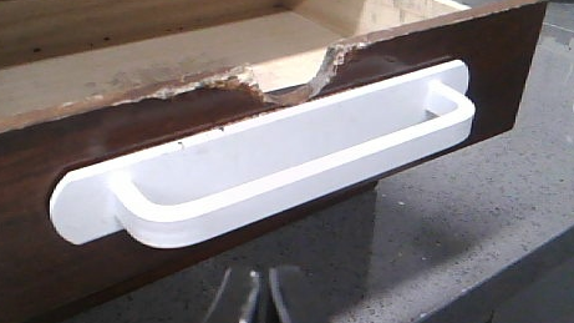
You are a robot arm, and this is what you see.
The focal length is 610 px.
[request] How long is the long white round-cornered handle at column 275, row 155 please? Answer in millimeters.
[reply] 180 millimeters
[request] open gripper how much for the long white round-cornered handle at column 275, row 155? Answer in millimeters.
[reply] 39 millimeters
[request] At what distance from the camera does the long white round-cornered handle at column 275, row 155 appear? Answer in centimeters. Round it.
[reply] 25 centimeters
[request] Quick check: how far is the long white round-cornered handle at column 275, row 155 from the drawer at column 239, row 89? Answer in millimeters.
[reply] 33 millimeters
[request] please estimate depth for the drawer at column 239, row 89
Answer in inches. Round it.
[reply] 9 inches
